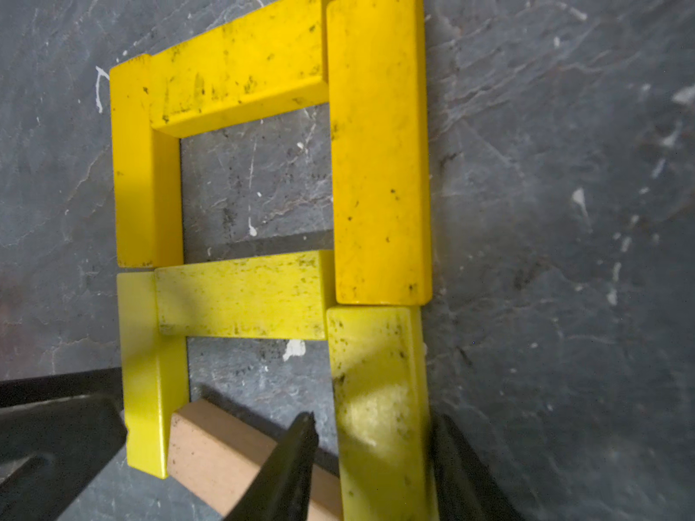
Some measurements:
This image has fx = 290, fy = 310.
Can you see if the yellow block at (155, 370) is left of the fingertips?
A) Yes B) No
A) Yes
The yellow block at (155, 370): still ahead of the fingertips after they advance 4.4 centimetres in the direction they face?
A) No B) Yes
A) No
